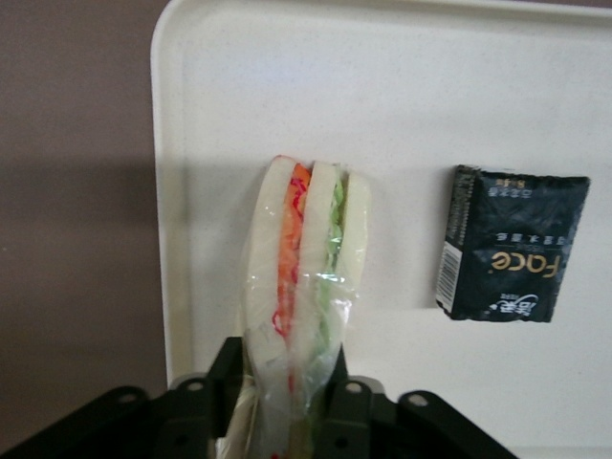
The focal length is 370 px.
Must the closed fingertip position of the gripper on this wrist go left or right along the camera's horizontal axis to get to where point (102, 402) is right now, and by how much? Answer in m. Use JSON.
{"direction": "left", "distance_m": 0.047}

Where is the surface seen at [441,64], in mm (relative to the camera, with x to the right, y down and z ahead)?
(63, -81, 175)

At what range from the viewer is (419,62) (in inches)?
6.86

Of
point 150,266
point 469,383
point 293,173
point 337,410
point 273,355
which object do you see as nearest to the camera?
point 337,410

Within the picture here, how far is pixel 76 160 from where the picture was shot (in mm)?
178

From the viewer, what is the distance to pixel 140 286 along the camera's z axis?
0.197 metres

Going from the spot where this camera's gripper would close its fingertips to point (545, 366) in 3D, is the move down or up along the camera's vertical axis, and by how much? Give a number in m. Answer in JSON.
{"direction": "down", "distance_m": 0.028}

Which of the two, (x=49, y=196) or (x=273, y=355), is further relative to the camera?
(x=49, y=196)

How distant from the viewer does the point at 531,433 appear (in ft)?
0.779

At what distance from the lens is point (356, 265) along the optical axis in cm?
15.2

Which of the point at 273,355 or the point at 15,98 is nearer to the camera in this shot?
the point at 273,355

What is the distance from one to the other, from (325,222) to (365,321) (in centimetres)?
8.2

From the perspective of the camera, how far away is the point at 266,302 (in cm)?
13.6

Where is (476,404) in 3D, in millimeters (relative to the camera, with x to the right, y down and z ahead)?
(104, 105, 229)

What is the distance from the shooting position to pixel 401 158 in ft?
0.609

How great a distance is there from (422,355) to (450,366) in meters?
0.020

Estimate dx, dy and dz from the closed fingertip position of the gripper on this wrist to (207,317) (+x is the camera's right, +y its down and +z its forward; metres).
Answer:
(-0.043, -0.007, 0.039)

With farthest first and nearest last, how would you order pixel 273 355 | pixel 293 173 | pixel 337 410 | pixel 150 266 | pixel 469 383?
1. pixel 469 383
2. pixel 150 266
3. pixel 293 173
4. pixel 273 355
5. pixel 337 410

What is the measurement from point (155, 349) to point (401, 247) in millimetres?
147

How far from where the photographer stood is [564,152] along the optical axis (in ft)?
0.622

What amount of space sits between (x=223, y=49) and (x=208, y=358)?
161mm

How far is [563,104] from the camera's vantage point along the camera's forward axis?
183mm

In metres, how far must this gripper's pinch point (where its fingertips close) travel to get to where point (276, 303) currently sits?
0.039

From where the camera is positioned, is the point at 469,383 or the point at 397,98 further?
the point at 469,383

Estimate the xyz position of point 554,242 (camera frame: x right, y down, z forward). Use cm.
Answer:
(11.3, 0.4, 17.0)

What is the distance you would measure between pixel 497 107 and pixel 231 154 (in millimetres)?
133

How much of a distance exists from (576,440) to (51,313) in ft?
1.077
